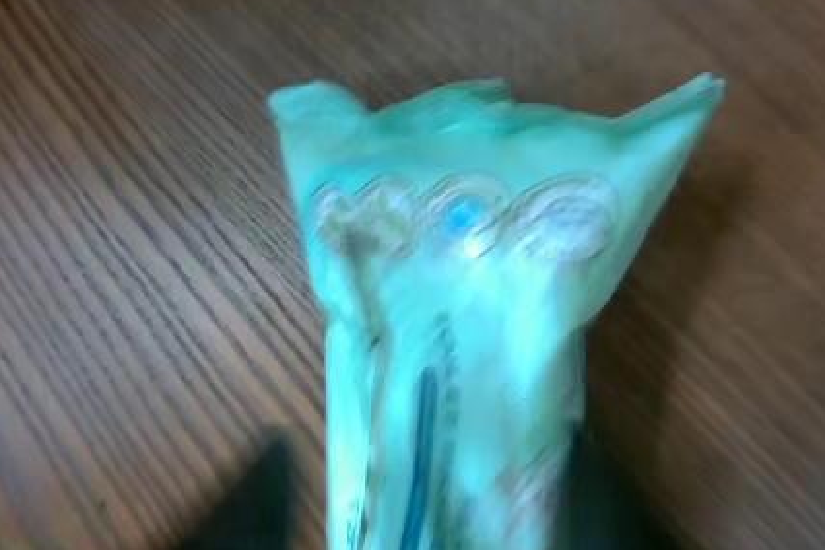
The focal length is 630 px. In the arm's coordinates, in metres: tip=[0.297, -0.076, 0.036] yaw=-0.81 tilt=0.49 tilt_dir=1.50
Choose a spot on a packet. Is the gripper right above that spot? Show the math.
Packet: at (478, 199)
Going straight down, the gripper lands at: (428, 459)
Offset right in the image ~ 0.005 m
Offset up in the image ~ 0.039 m
Image right, in the arm's axes = (cos(yaw), sin(yaw)) = (cos(-0.81), sin(-0.81)) = (0.689, -0.724)
Image up, in the arm's axes = (-sin(yaw), cos(yaw)) = (0.724, 0.689)
Move = offset right * image right + offset up * image up = 0.005 * (0.689, -0.724) + 0.039 * (0.724, 0.689) = (0.032, 0.023) m
Target = tip + move = (0.297, -0.076) + (0.032, 0.023) = (0.329, -0.053) m
Length of the move = sqrt(0.032**2 + 0.023**2) = 0.039 m
Lined up (within 0.02 m)? 0.039 >= 0.02, so no
